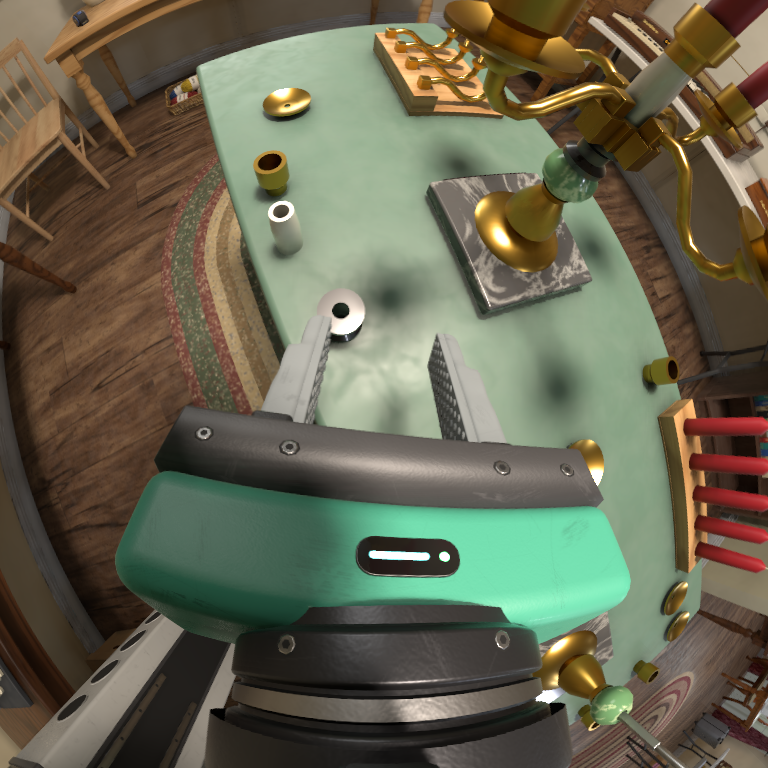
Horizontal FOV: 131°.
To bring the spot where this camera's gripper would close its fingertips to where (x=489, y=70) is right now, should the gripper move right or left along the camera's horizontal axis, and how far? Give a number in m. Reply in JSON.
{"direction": "right", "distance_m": 0.042}

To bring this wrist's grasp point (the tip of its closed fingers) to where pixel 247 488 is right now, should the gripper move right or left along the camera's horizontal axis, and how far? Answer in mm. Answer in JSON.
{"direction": "left", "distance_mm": 26}

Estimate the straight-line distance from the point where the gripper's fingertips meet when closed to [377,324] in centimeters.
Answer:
10.4

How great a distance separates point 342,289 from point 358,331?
0.037 m

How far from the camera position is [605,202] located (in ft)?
4.243

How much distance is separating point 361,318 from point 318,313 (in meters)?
0.030

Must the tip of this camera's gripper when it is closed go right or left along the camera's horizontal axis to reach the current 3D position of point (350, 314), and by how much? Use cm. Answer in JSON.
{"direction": "left", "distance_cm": 2.2}

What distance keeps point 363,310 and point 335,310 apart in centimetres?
2.5

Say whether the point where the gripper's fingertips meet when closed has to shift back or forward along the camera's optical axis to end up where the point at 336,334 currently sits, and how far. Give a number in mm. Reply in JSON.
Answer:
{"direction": "forward", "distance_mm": 68}

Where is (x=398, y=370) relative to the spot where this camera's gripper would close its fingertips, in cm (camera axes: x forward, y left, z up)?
(9.9, -1.3, -1.0)

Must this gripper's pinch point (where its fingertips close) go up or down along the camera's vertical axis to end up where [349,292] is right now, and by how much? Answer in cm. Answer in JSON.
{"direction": "up", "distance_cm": 4.5}

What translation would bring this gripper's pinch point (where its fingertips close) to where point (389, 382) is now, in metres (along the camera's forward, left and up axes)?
(0.097, -0.005, -0.019)

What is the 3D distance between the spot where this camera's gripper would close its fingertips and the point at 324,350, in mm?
36

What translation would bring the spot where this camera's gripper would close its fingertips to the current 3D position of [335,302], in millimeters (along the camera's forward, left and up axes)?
(67, 33, 37)

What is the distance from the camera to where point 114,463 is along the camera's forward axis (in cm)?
92.5

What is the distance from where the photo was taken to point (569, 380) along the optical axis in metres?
0.281

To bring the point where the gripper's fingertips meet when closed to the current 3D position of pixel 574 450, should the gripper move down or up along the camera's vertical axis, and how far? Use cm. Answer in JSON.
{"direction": "down", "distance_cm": 4.0}

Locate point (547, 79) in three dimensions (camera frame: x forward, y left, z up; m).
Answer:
(1.121, -0.881, 1.641)

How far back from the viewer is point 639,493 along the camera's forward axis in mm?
283

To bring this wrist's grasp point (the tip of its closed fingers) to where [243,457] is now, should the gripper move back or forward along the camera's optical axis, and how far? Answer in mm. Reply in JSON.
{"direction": "back", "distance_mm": 97}
